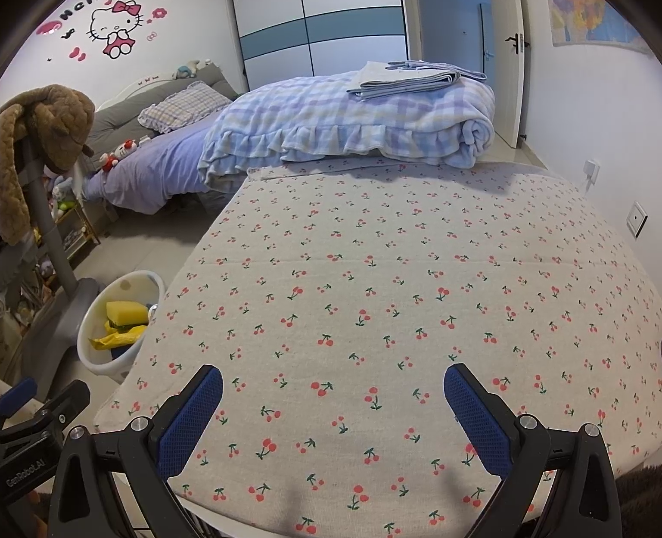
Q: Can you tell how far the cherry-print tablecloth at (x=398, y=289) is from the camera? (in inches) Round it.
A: About 10 inches
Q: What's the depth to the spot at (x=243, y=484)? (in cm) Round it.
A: About 14 centimeters
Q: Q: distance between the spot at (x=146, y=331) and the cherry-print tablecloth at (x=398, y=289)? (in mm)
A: About 297 millimeters
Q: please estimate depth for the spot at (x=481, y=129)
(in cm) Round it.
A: About 35 centimeters
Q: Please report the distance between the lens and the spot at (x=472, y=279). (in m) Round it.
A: About 0.26 meters
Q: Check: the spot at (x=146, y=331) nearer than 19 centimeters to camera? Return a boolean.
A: False
